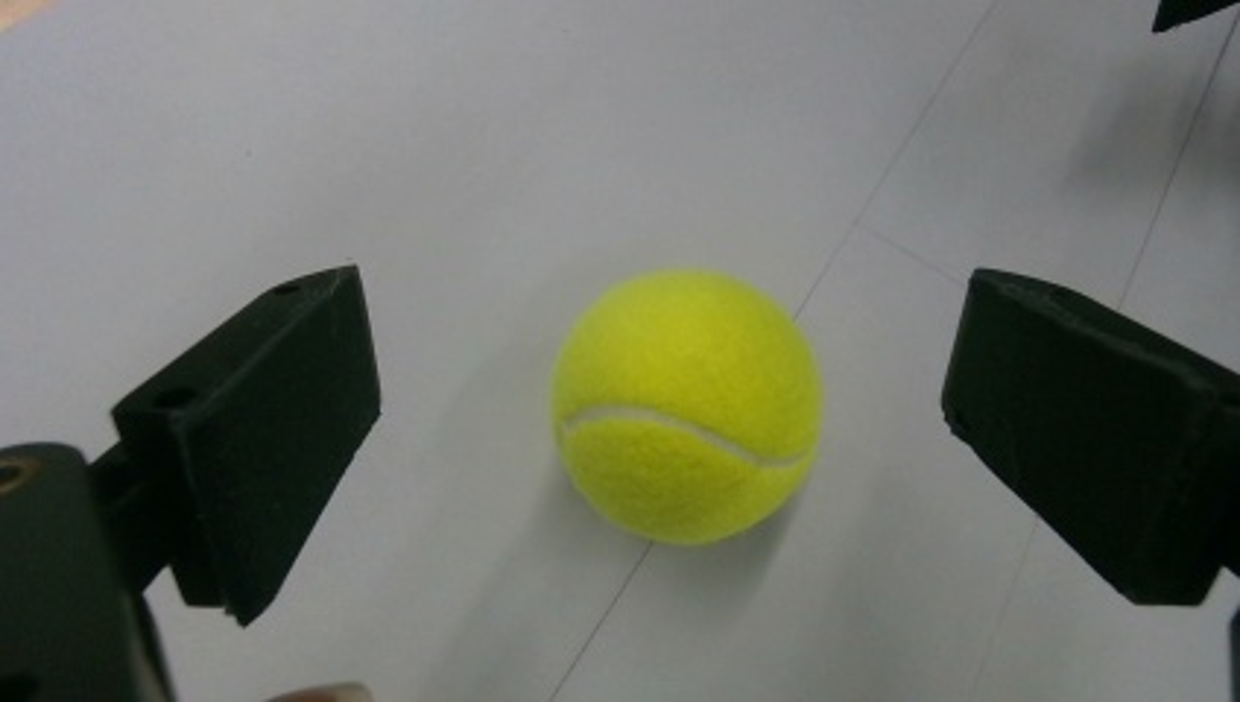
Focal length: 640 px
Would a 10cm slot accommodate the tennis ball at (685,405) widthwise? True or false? True
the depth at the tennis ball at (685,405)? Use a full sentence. From where the picture was taken, the tennis ball at (685,405) is about 5.0in away.
